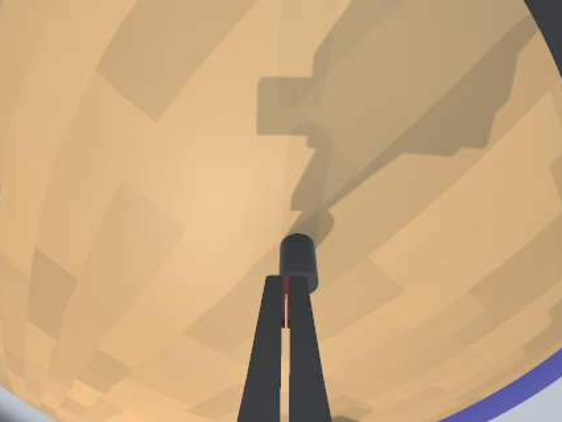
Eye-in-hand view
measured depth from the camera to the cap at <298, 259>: 13.7 cm
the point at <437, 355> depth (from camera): 22.3 cm
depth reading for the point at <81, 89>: 11.5 cm
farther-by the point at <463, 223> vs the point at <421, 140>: 2.3 cm
